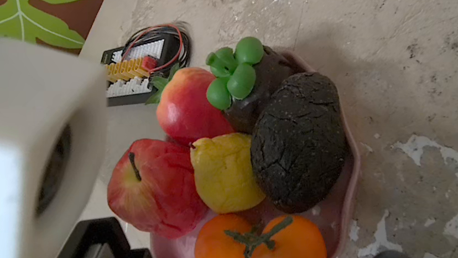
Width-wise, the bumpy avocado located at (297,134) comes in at 0.057 m.
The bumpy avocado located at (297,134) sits 0.208 m from the camera.
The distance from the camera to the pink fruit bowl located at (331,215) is 0.240 m.
